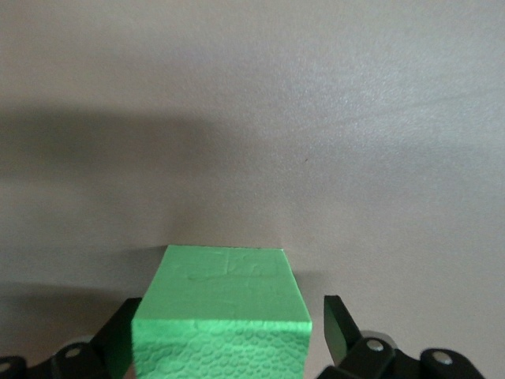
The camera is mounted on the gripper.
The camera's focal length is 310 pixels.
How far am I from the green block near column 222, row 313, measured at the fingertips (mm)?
62
